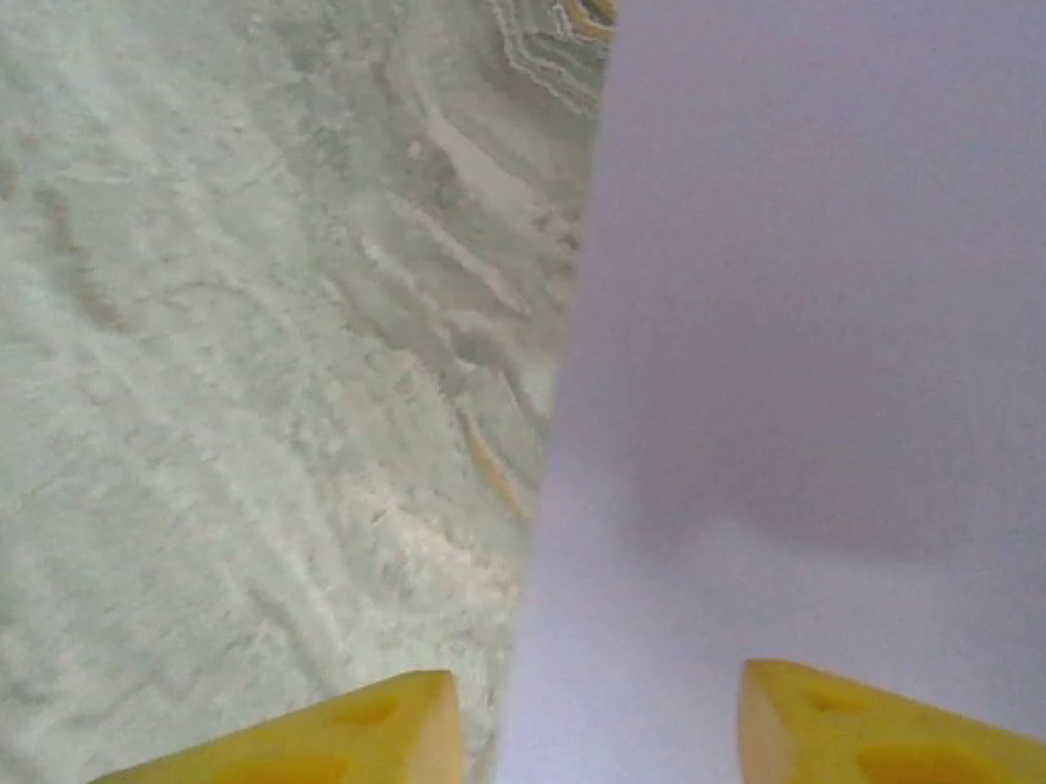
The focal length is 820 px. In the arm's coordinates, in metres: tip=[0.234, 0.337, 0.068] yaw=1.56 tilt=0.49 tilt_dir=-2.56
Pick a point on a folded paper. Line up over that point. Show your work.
Folded paper: pixel (904, 310)
Where the gripper would land: (682, 586)
Offset right in the image ≈ 0.036 m
Offset up in the image ≈ 0.046 m
Image right, in the arm's axes = (cos(yaw), sin(yaw)) = (cos(1.56), sin(1.56)) = (0.011, 1.000)
Image up, in the arm's axes = (-sin(yaw), cos(yaw)) = (-1.000, 0.011)
Move = offset right · image right + offset up · image up = 0.036 · (0.011, 1.000) + 0.046 · (-1.000, 0.011) = (-0.046, 0.037) m
New position = tip + move = (0.234, 0.337) + (-0.046, 0.037) = (0.188, 0.374) m
Length of the move = √((-0.046)² + 0.037²) = 0.059 m
Lined up before the move (within 0.02 m)? 0.059 ≥ 0.02, so no
